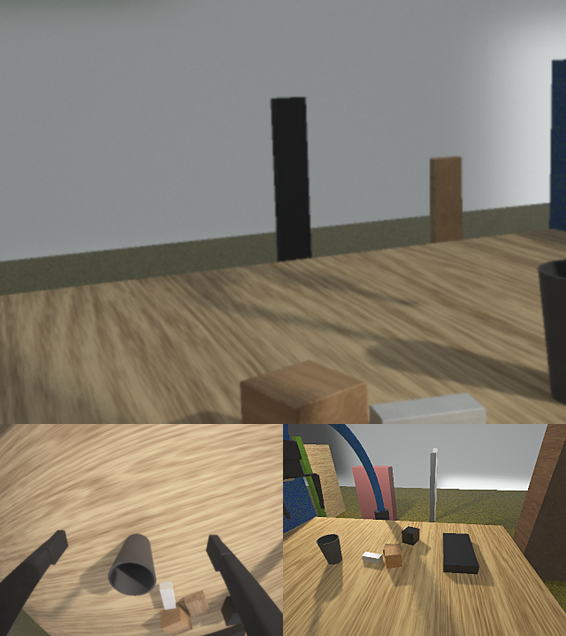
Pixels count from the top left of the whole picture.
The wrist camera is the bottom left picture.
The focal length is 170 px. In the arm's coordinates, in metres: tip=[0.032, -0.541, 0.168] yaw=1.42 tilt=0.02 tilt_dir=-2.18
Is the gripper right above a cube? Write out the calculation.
Cube: at (229, 612)
Where the gripper would land: (145, 488)
Error right in the image ≈ 0.204 m
Error up in the image ≈ -0.267 m
Image right, in the arm's axes = (cos(yaw), sin(yaw)) = (cos(1.42), sin(1.42)) = (0.150, 0.989)
Image up, in the arm's axes = (-sin(yaw), cos(yaw)) = (-0.989, 0.150)
Move = error right × image right + error up × image up = 0.204 × (0.150, 0.989) + (-0.267) × (-0.989, 0.150) = (0.295, 0.162) m
Goal = tip + move = (0.032, -0.541) + (0.295, 0.162) = (0.327, -0.379) m
Distance to move = √(0.295² + 0.162²) = 0.337 m
Lined up (within 0.02 m)? 0.337 ≥ 0.02, so no
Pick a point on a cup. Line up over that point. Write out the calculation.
Cup: at (131, 573)
Where the gripper would land: (145, 488)
Error right in the image ≈ -0.019 m
Error up in the image ≈ -0.130 m
Image right, in the arm's axes = (cos(yaw), sin(yaw)) = (cos(1.42), sin(1.42)) = (0.150, 0.989)
Image up, in the arm's axes = (-sin(yaw), cos(yaw)) = (-0.989, 0.150)
Move = error right × image right + error up × image up = -0.019 × (0.150, 0.989) + (-0.130) × (-0.989, 0.150) = (0.126, -0.038) m
Goal = tip + move = (0.032, -0.541) + (0.126, -0.038) = (0.158, -0.579) m
Distance to move = √(0.126² + (-0.038)²) = 0.132 m
Already lined up (within 0.02 m)? 0.132 ≥ 0.02, so no
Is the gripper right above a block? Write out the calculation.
Block: at (167, 595)
Where the gripper would land: (145, 488)
Error right in the image ≈ 0.049 m
Error up in the image ≈ -0.212 m
Image right, in the arm's axes = (cos(yaw), sin(yaw)) = (cos(1.42), sin(1.42)) = (0.150, 0.989)
Image up, in the arm's axes = (-sin(yaw), cos(yaw)) = (-0.989, 0.150)
Move = error right × image right + error up × image up = 0.049 × (0.150, 0.989) + (-0.212) × (-0.989, 0.150) = (0.217, 0.017) m
Goal = tip + move = (0.032, -0.541) + (0.217, 0.017) = (0.249, -0.524) m
Distance to move = √(0.217² + 0.017²) = 0.218 m
Lined up (within 0.02 m)? 0.218 ≥ 0.02, so no
